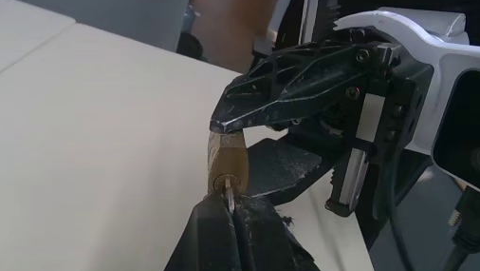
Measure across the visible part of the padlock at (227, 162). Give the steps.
Real size ≈ 1.1 cm
Endpoints: (208, 162), (248, 162)
Apparent size = 248 - 208 = 40 px
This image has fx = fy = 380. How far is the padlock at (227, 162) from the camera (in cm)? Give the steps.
Distance = focal length * real size / apparent size = 380 * 1.1 / 40 = 10.5 cm
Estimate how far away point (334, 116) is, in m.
0.152
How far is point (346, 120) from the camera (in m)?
0.149
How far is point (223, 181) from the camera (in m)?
0.101
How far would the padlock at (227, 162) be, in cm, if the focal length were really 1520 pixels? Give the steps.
Distance = focal length * real size / apparent size = 1520 * 1.1 / 40 = 41.8 cm
